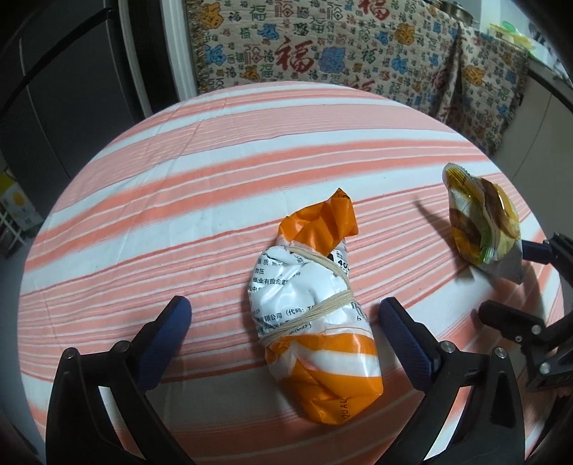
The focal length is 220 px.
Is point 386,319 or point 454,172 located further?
point 454,172

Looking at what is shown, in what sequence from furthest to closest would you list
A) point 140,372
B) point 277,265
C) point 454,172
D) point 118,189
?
point 118,189 > point 454,172 > point 277,265 > point 140,372

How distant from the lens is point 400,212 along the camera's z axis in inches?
5.97

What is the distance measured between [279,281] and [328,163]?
12.9cm

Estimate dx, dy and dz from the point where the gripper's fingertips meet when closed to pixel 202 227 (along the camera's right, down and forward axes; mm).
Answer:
(-53, -42, 10)

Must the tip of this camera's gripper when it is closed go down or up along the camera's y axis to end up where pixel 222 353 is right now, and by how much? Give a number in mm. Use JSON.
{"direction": "down", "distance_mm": 22}

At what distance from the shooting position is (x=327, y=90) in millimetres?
308

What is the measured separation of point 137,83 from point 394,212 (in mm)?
720

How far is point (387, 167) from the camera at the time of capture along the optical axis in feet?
0.602

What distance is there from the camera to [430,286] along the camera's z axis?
0.117 meters

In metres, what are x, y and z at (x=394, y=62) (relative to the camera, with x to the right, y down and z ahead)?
(0.369, -0.581, 0.495)

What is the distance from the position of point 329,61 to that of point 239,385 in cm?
74.1

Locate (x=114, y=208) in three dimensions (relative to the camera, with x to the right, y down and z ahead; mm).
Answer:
(-147, -26, 153)

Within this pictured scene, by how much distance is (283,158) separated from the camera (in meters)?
0.184

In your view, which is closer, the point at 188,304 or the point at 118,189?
the point at 188,304

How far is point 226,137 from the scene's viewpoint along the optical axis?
0.209 metres

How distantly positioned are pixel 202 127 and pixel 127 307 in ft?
0.683

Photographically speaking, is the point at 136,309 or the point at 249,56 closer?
the point at 136,309

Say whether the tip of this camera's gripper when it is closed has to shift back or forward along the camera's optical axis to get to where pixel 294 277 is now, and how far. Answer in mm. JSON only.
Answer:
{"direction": "back", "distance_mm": 40}

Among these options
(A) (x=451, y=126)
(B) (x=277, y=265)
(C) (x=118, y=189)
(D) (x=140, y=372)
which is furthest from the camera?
(A) (x=451, y=126)

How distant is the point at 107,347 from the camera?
0.292ft

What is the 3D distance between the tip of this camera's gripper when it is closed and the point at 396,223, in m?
0.095

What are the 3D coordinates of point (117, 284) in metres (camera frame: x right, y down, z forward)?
(-0.108, 0.031, 0.114)

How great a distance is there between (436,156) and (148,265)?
0.995ft

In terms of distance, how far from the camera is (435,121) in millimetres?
277

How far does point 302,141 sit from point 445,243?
0.158 meters

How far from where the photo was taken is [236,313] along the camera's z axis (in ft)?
0.358
